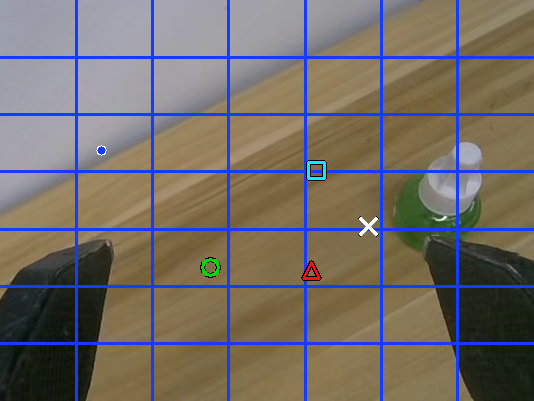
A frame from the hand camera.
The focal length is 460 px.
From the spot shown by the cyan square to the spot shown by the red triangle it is 2.8 inches.
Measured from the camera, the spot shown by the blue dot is 12.4 inches away.
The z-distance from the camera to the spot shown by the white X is 11.0 inches.
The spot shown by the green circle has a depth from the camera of 11.0 inches.
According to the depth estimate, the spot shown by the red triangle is 10.6 inches from the camera.
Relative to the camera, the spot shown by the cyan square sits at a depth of 12.0 inches.
